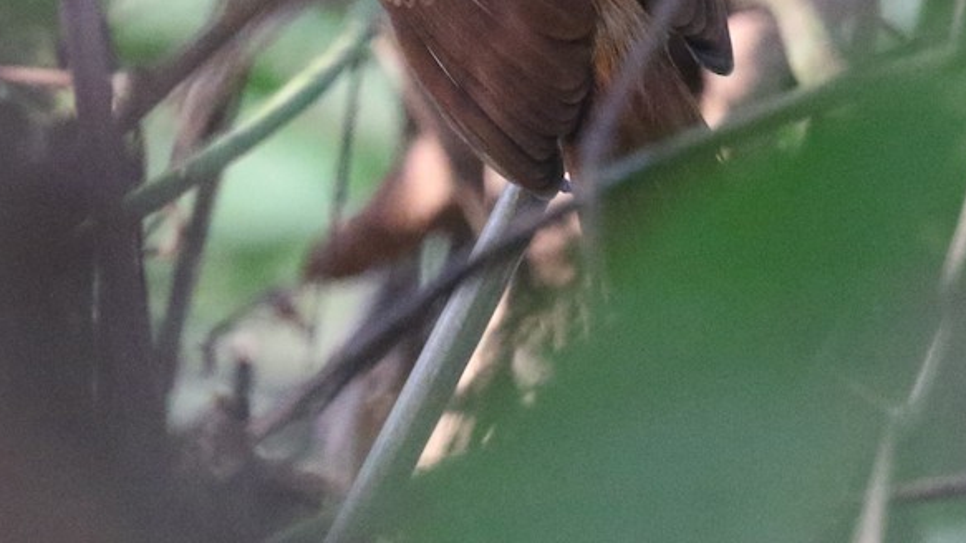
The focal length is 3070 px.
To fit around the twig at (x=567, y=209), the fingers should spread 0.4 cm.
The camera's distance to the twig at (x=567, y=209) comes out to 39.4 cm.
